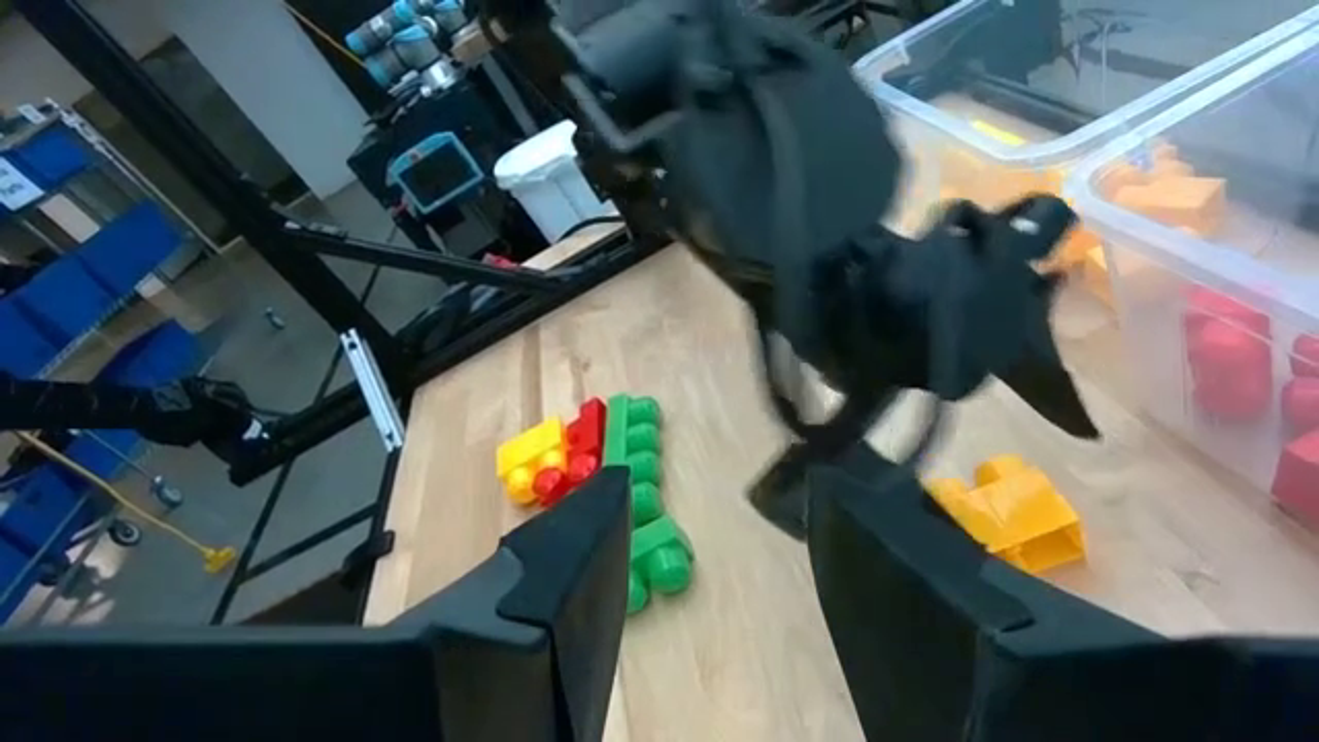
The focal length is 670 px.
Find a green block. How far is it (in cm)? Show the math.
Position in the image: (629, 411)
Opposite edges: (604, 459), (660, 459)
Size in the image = 660 - 604 = 56 px
Physical size ≈ 4.3 cm
Distance from the camera = focal length × physical size / size in the image = 670 × 4.3 / 56 = 51.4 cm
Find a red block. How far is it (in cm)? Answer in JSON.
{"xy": [1293, 491], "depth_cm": 29.5}
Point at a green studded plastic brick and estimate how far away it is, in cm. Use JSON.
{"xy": [662, 547], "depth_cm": 42.9}
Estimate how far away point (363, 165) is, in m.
2.72
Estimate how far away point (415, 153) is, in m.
2.62
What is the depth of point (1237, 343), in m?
0.27
